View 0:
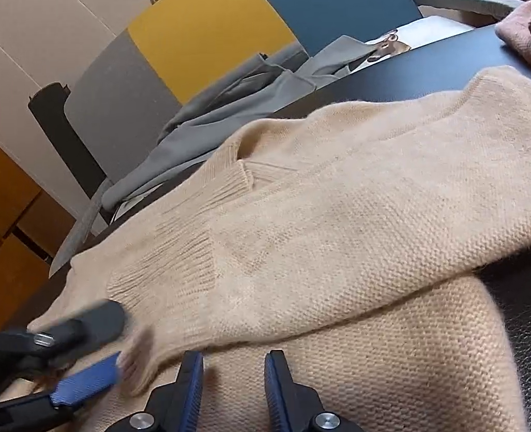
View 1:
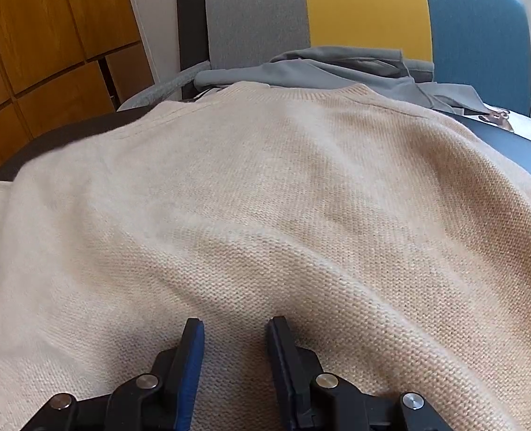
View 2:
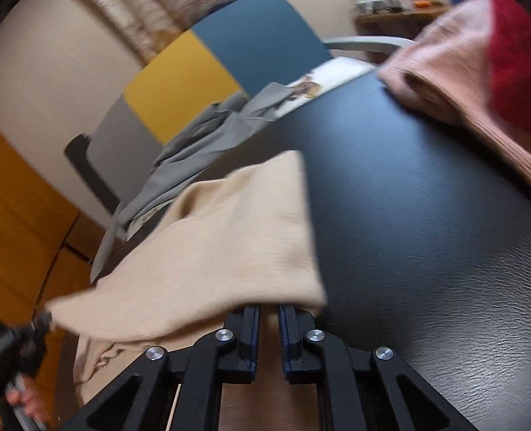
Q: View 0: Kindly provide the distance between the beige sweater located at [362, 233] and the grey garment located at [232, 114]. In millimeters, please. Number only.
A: 659
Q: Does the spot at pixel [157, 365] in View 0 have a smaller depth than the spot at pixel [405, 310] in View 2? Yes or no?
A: No
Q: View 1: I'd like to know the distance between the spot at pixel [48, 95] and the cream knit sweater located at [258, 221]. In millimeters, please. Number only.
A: 1136
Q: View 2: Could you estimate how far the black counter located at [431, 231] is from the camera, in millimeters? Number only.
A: 109
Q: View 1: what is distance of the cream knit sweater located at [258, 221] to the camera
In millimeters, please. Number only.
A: 162
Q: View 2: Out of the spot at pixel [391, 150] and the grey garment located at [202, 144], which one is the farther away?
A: grey garment located at [202, 144]
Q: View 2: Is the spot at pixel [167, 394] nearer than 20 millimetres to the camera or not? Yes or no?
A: No
